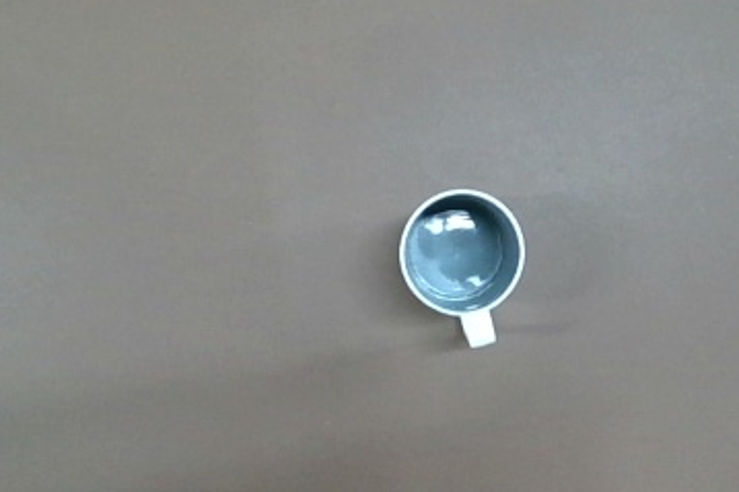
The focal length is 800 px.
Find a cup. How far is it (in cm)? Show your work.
Location: (460, 248)
Endpoints: (416, 210), (507, 293)
Span in the image = sqrt((507 - 416)^2 + (293 - 210)^2) = 123 px
Physical span ≈ 9.1 cm
Depth = focal length * physical span / span in the image = 800 * 9.1 / 123 = 59.2 cm
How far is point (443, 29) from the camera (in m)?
0.588
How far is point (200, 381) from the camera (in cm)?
62.6
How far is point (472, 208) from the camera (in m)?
0.575
